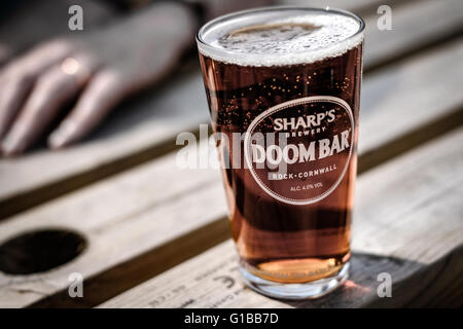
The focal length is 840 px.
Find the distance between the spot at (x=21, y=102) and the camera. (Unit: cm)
69.3 cm.
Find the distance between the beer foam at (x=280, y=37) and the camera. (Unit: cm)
46.8 cm.
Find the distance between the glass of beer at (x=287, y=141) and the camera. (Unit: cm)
43.2 cm.
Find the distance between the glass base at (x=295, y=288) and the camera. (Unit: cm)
46.5 cm.
